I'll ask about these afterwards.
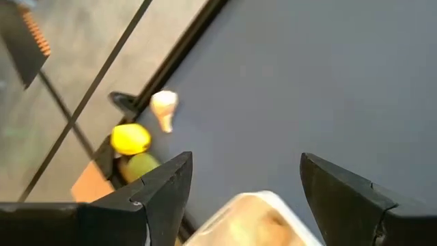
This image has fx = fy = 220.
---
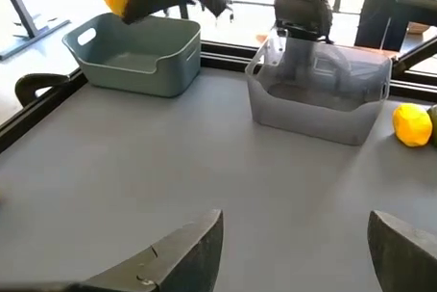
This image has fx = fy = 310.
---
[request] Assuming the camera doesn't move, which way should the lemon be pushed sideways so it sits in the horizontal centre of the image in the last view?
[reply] Left.
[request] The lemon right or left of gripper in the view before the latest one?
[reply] Left.
